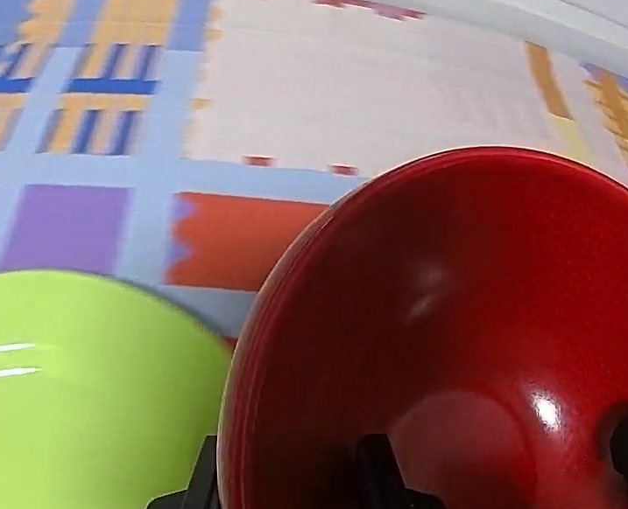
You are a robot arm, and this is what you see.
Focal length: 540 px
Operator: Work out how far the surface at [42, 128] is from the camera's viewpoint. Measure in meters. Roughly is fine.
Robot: ~0.29 metres
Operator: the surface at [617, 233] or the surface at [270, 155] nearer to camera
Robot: The surface at [617, 233]
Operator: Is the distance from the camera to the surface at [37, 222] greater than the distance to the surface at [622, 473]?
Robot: Yes
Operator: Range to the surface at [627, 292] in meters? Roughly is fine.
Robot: ~0.12 metres
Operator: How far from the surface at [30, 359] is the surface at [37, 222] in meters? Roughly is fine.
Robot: ~0.09 metres
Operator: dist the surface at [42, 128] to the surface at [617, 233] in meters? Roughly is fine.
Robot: ~0.30 metres
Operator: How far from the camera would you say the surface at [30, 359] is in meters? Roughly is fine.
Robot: ~0.19 metres
